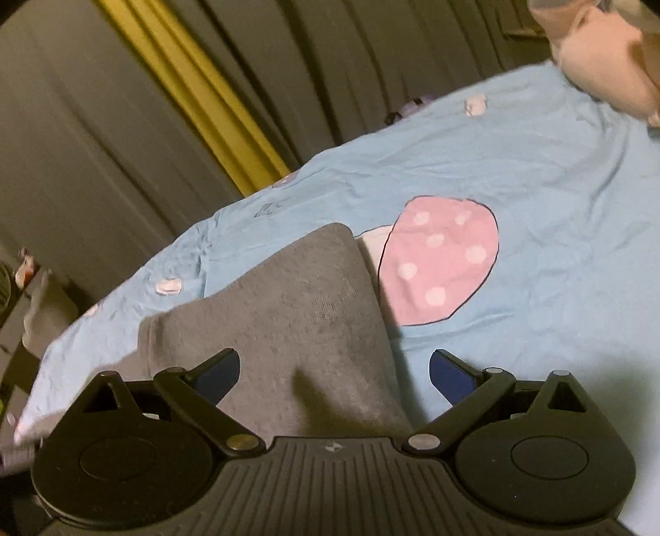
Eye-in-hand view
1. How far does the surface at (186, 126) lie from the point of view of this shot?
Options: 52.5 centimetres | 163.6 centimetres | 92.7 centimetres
92.7 centimetres
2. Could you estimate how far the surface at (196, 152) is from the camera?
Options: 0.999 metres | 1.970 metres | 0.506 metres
0.999 metres
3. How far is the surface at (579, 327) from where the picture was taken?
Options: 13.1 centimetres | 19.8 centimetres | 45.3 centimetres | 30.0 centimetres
13.1 centimetres
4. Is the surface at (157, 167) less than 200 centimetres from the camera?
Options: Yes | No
Yes
